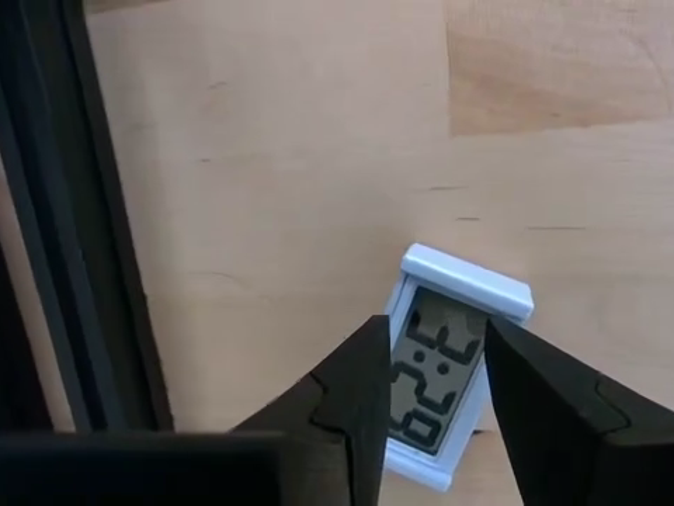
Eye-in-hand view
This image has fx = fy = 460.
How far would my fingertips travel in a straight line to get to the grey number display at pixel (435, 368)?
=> approximately 12 millimeters
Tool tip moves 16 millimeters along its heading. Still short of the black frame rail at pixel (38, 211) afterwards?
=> yes
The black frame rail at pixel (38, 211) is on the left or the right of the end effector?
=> left
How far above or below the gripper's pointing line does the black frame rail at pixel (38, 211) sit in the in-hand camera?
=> up: 23 millimeters
